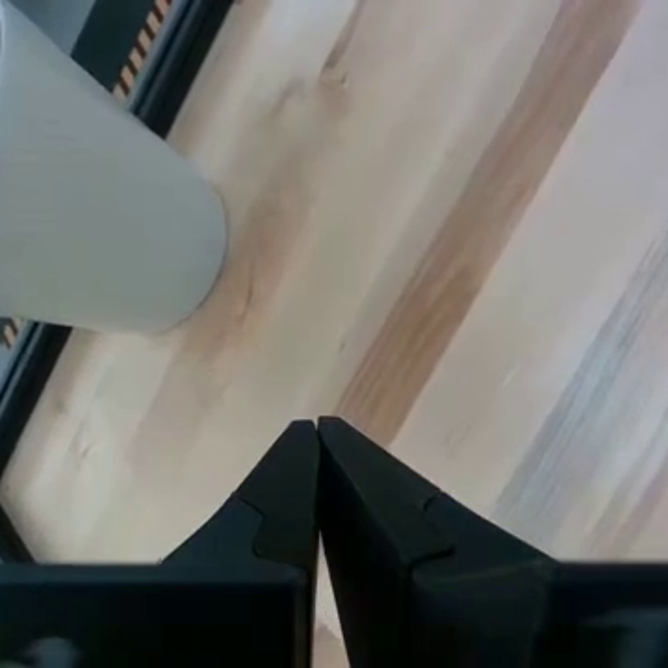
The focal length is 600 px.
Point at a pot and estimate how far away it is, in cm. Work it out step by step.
Location: (78, 238)
Endpoints: (24, 318), (56, 47)
Size in pixels = √((56 - 24)² + (318 - 47)²) = 273 px
Real size ≈ 10.9 cm
Depth = focal length × real size / size in pixels = 600 × 10.9 / 273 = 24.0 cm
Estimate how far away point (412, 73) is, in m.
0.26
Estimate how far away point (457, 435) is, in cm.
21.8
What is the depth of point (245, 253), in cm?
30.2
